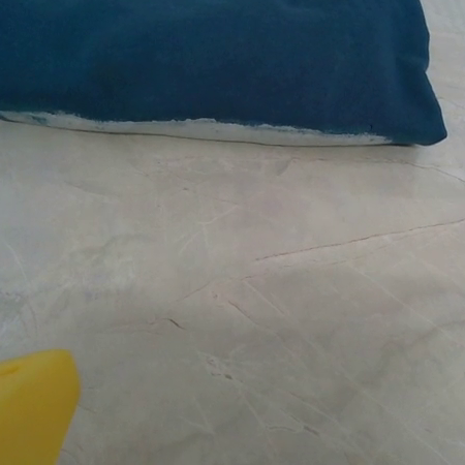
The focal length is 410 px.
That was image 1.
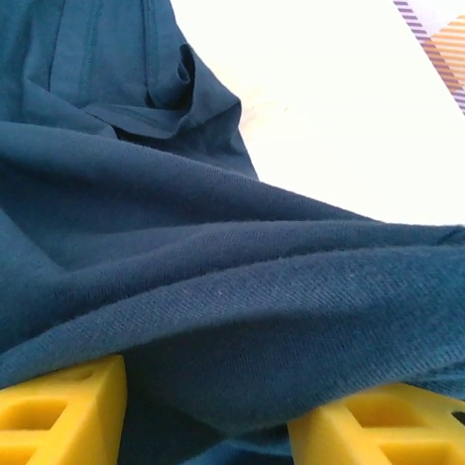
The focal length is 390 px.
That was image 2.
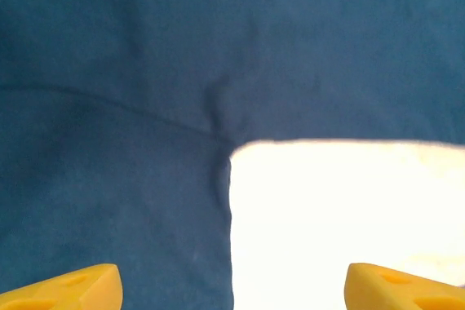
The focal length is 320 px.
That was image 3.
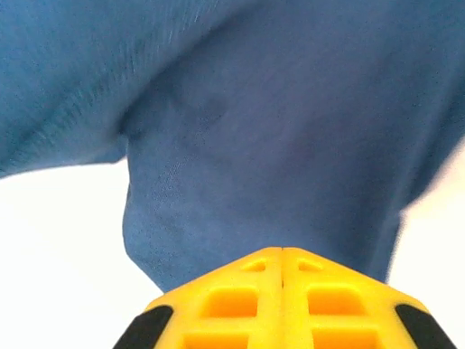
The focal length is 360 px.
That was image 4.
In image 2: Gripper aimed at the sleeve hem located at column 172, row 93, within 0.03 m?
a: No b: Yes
a
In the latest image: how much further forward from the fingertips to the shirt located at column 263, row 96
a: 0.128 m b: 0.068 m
b
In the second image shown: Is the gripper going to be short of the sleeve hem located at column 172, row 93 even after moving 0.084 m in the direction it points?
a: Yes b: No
a
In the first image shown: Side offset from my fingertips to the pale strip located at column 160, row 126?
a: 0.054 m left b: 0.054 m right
a
